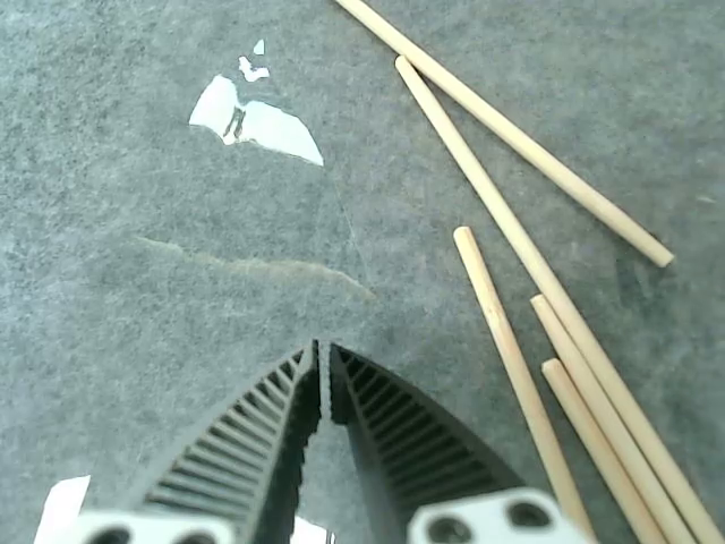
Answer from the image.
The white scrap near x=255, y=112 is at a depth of 6.9 in.
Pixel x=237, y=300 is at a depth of 6.2 in.
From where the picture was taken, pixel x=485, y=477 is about 3.3 in away.
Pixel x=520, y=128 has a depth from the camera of 6.3 in.
